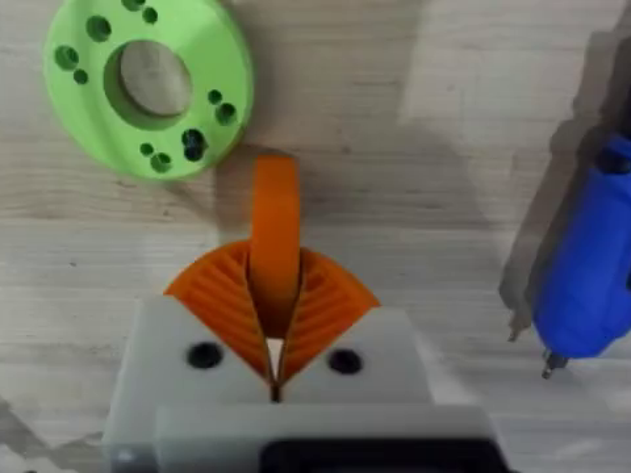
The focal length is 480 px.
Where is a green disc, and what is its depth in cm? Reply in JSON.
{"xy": [154, 146], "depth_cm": 21.6}
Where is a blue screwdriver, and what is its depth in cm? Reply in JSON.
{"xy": [615, 251], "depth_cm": 21.2}
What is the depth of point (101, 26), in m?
0.20
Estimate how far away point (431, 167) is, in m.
0.24
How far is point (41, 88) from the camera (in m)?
0.23
